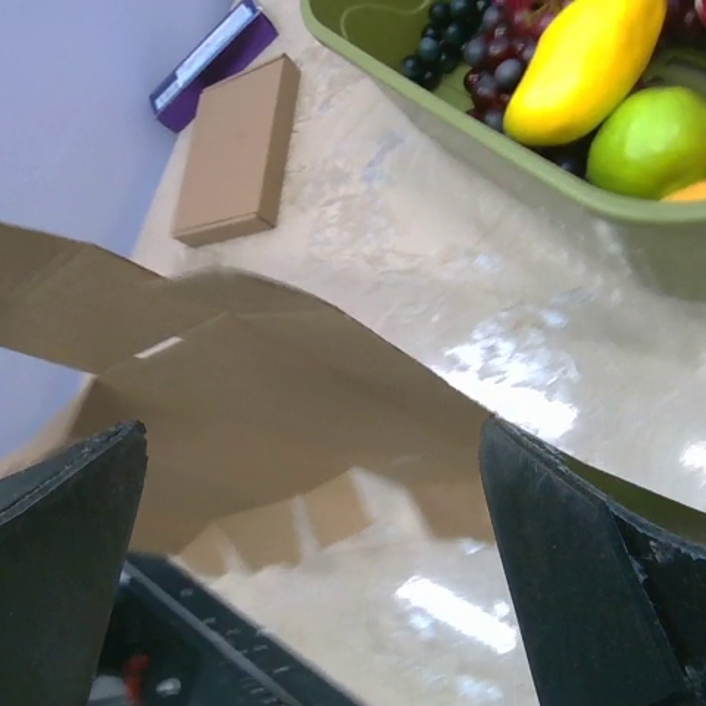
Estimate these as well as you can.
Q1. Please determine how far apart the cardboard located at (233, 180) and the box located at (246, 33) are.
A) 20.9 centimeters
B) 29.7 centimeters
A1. A

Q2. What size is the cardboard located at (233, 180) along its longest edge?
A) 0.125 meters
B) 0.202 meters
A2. B

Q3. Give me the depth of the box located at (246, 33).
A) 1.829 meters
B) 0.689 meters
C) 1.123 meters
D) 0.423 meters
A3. B

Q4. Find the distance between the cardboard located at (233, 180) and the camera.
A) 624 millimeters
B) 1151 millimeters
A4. A

